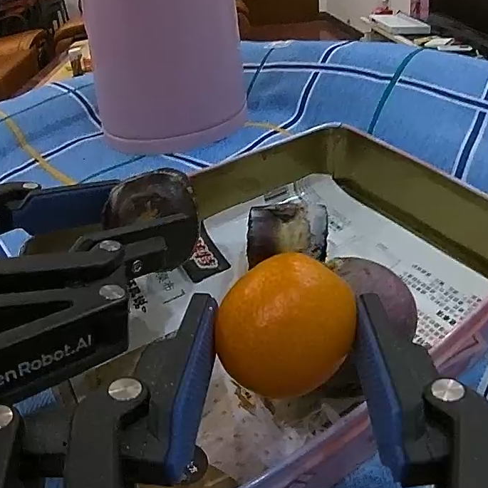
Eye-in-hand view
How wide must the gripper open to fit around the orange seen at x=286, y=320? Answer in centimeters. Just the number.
3.5
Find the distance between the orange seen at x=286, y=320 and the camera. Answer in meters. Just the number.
0.102
